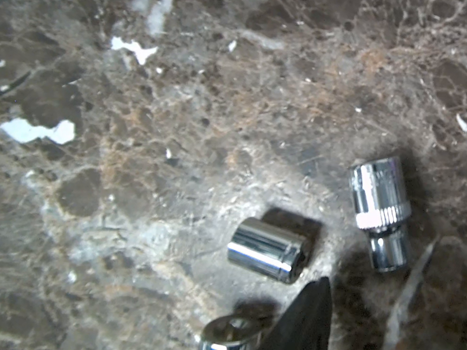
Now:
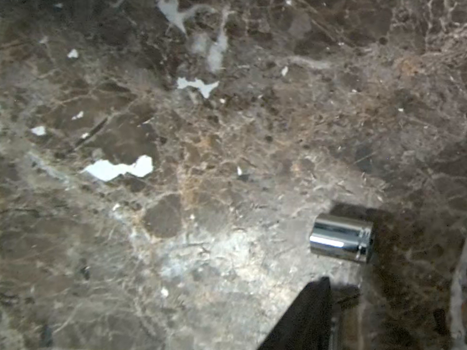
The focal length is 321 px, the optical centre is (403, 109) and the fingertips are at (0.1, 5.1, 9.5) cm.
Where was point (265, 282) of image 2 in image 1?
[183, 283]
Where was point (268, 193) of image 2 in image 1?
[197, 183]
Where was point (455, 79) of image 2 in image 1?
[426, 82]
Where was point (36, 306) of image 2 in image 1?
out of view
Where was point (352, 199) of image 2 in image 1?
[290, 205]
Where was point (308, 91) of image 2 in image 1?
[255, 73]
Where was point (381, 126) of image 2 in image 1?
[334, 125]
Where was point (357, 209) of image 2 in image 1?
[294, 217]
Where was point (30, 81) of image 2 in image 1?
out of view
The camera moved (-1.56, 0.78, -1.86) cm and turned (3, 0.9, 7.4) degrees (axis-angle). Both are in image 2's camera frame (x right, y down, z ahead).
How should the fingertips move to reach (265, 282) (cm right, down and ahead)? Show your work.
In image 1: (183, 283)
Lens distortion: small
Without the rotation = (183, 283) rotated by (-3, -0.9, -7.4) degrees = (195, 336)
Shift in x = 195 - 265 = -70 px
Pixels from centre = 195 - 403 = -208 px
Depth = (focal length × move right - pixels from centre × move ahead) / shift = (321 × (-1.56) - (-208) × (-1.86)) / (-70) = (-500.76 - 386.88) / (-70) = -887.64 / (-70) = 12.7 cm
Right of the camera ≈ -5.5 cm
Down from the camera ≈ 6.4 cm
Offset = (right, down, depth) - fingertips = (-5.5, 6.4, 12.7) - (0.1, 5.1, 9.5) = (-5.6, 1.3, 3.2) cm
Between the fingers? no
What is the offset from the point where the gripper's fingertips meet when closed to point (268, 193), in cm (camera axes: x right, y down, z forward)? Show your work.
In image 1: (197, 183)
Lens distortion: small
Without the rotation = (197, 183) rotated by (-3, -0.9, -7.4) degrees = (199, 229)
Shift in x = 199 - 268 = -69 px
Pixels from centre = 199 - 403 = -204 px
Depth = (focal length × move right - pixels from centre × move ahead) / shift = (321 × (-1.56) - (-204) × (-1.86)) / (-69) = (-500.76 - 379.44) / (-69) = -880.2 / (-69) = 12.8 cm
Right of the camera ≈ -5.4 cm
Down from the camera ≈ 3.1 cm
Offset = (right, down, depth) - fingertips = (-5.4, 3.1, 12.8) - (0.1, 5.1, 9.5) = (-5.5, -2.0, 3.3) cm
Between the fingers? no
